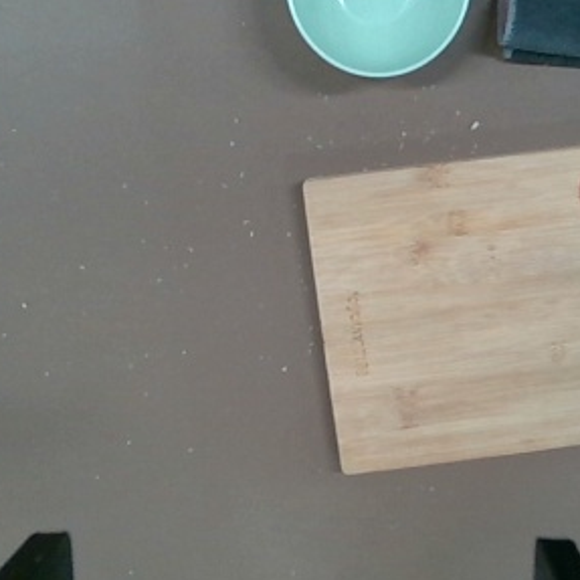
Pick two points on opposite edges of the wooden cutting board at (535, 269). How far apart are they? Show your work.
Real size ≈ 23.5 cm
Endpoints: (521, 153), (557, 444)
Apparent size = √((557 − 521)² + (444 − 153)²) = 293 px
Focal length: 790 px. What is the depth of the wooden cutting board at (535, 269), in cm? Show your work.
Depth = focal length × real size / apparent size = 790 × 23.5 / 293 = 63.4 cm
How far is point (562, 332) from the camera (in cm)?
60.6
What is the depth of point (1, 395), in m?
0.615
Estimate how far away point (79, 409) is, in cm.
62.0
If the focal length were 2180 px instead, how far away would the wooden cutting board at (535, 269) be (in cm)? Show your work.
Depth = focal length × real size / apparent size = 2180 × 23.5 / 293 = 174.8 cm
